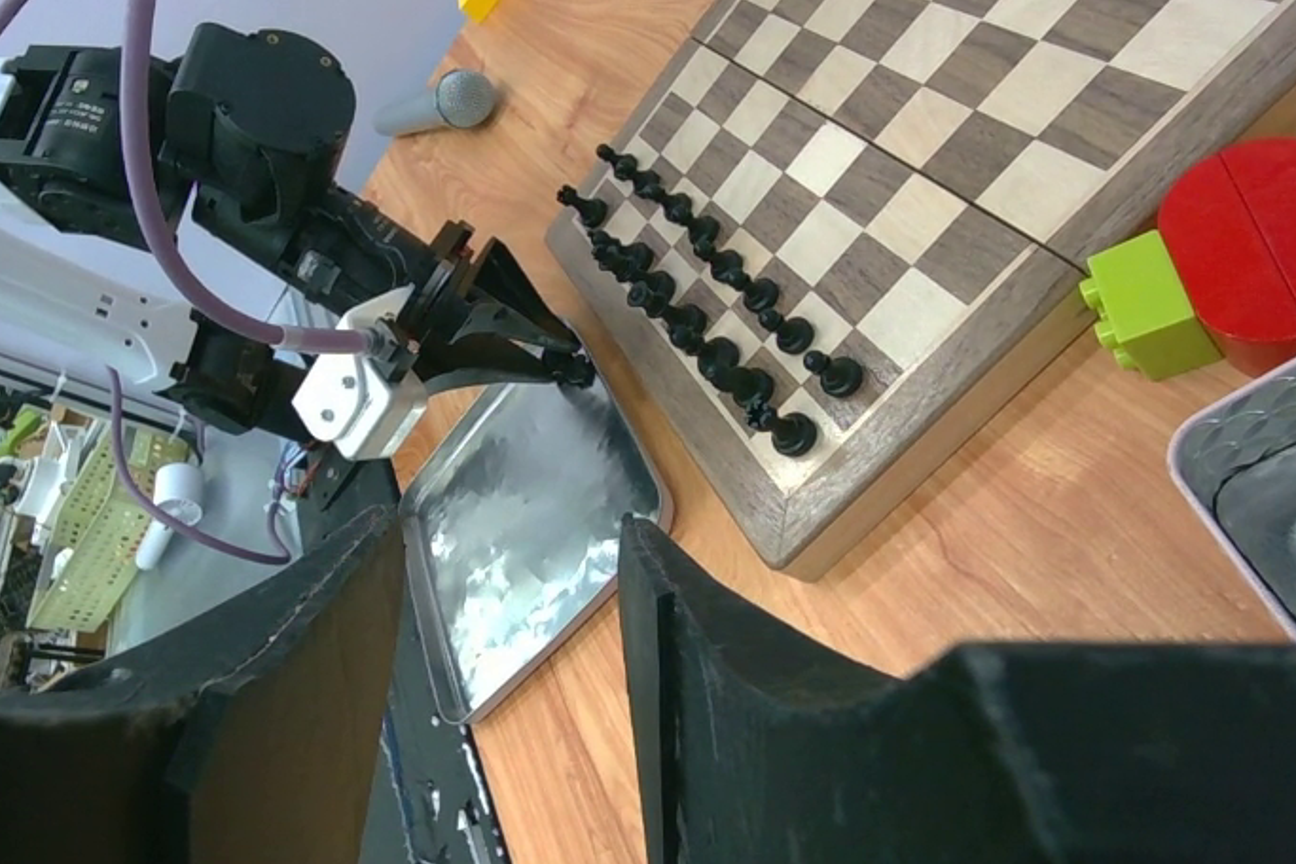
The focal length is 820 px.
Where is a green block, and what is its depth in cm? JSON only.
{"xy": [1147, 330], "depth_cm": 22.9}
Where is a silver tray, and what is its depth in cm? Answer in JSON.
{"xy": [533, 478], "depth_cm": 47.1}
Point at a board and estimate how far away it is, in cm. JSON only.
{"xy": [923, 133], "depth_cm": 31.7}
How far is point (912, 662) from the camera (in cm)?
27.8
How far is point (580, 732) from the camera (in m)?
0.383
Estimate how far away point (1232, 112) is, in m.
0.236
